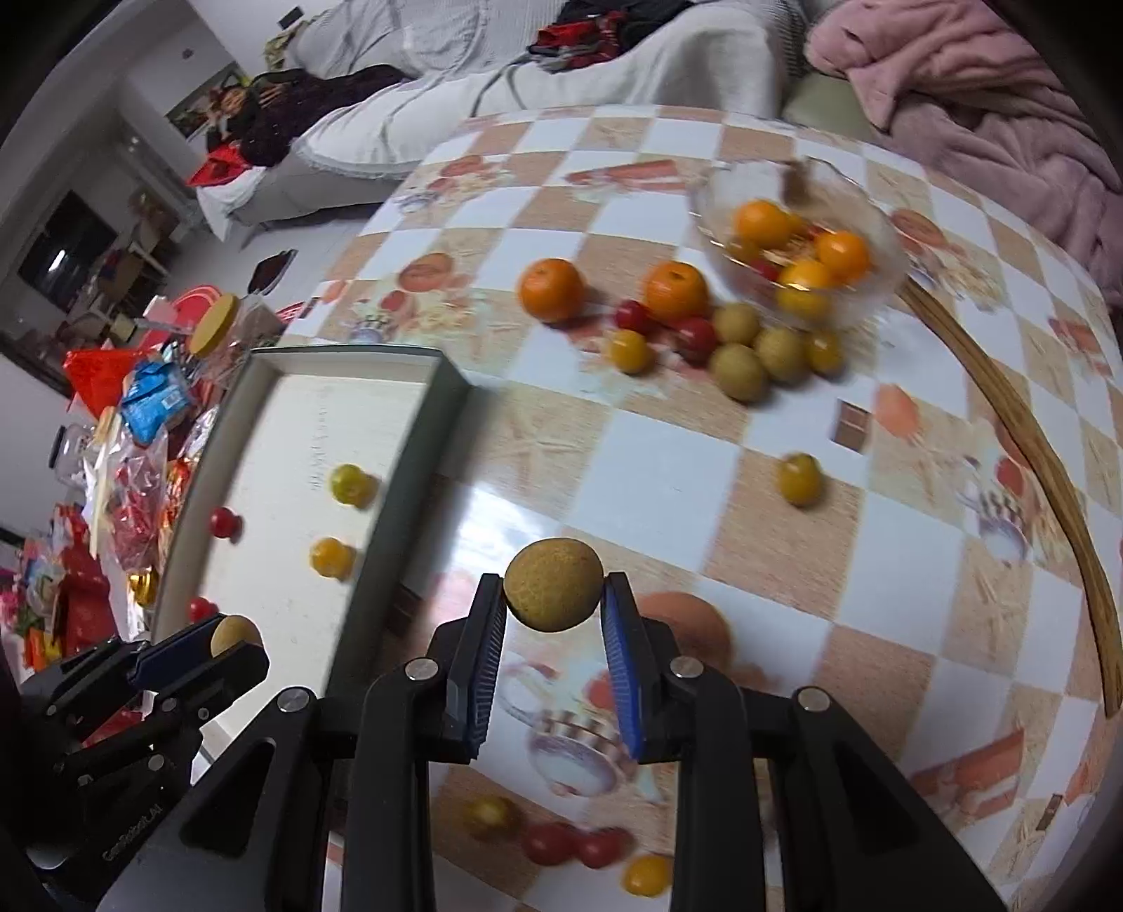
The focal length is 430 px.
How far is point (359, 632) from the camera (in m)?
0.187
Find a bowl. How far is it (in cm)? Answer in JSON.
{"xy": [813, 188], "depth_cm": 19.3}
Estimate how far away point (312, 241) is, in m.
1.538
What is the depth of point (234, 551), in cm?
25.3
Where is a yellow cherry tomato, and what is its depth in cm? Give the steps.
Position in the image: (629, 349)
Edge pixels: (615, 331), (643, 371)
Span in pixels = sqrt((643 - 615)^2 + (371 - 331)^2) = 49 px
Physical span ≈ 2.5 cm
Distance from the camera = focal length * physical span / span in pixels = 430 * 2.5 / 49 = 21.9 cm
